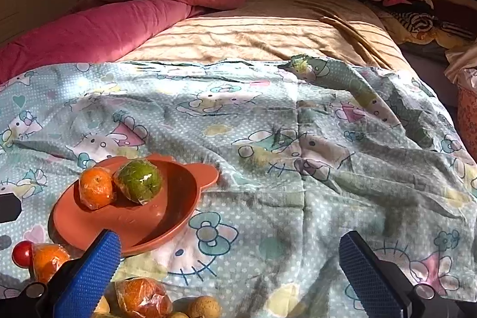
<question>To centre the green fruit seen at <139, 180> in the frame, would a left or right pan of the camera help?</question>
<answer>left</answer>
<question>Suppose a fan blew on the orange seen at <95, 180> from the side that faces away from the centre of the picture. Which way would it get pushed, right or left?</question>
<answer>right</answer>
